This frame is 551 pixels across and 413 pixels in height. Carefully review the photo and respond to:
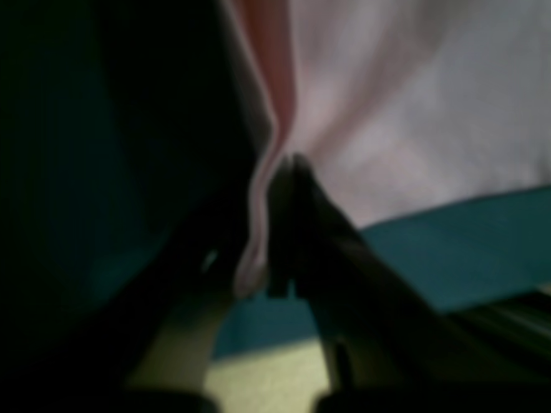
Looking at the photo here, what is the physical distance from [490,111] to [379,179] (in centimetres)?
6.8

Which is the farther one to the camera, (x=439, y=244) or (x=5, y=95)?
(x=439, y=244)

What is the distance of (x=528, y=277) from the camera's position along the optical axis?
0.629 ft

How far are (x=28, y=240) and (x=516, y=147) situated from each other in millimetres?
205

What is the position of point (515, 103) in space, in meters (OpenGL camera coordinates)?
(0.115, 0.050, -0.162)

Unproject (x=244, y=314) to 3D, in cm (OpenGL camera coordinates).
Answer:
(-1.2, -4.1, -13.0)

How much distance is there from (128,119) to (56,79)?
0.02m

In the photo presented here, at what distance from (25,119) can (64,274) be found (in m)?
0.04

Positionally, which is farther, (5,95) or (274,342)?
(274,342)

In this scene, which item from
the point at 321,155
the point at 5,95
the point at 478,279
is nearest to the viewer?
the point at 5,95

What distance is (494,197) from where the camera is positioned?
0.17m

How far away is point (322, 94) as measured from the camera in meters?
0.13

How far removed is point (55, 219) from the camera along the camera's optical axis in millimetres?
97

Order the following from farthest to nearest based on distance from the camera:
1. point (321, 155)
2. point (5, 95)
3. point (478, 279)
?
point (478, 279) → point (321, 155) → point (5, 95)

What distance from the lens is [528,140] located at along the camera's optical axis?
0.551ft

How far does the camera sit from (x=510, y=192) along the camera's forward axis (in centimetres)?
17.0

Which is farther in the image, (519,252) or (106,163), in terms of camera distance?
(519,252)

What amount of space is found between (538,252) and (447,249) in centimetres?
7.3

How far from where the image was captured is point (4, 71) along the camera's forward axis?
8.6 cm

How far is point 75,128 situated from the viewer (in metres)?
0.09

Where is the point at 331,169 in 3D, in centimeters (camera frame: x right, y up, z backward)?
(2.2, 1.4, -13.3)

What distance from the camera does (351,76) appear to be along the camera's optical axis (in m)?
0.13
